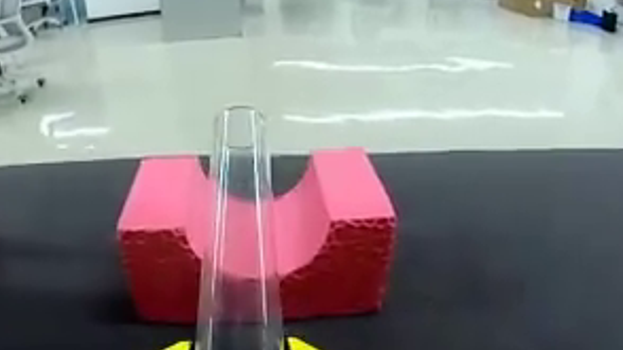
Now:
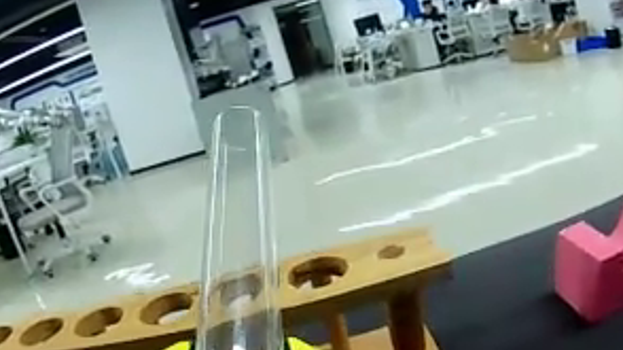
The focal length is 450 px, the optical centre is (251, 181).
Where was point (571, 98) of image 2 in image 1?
[549, 61]
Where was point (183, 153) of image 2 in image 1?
[144, 9]
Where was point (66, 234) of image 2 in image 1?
[3, 73]
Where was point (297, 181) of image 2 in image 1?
[252, 57]
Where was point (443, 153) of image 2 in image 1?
[397, 70]
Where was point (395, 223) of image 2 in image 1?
[320, 124]
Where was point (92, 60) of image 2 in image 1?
out of view
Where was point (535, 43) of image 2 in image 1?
out of view
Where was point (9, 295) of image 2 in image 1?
out of view
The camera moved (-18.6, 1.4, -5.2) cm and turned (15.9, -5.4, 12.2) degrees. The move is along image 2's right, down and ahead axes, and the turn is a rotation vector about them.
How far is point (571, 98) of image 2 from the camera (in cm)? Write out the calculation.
In image 1: (549, 61)
Lens distortion: too large to triangulate
Estimated depth ≈ 310.2 cm
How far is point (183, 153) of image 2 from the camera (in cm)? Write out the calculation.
In image 1: (144, 9)
Lens distortion: too large to triangulate
Estimated depth ≈ 495.3 cm
